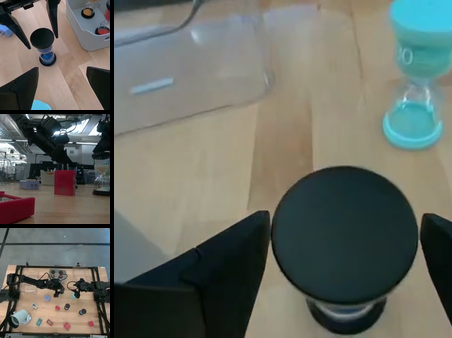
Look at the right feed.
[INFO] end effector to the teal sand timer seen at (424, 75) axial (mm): 88
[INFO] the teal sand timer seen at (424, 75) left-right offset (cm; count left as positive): -5
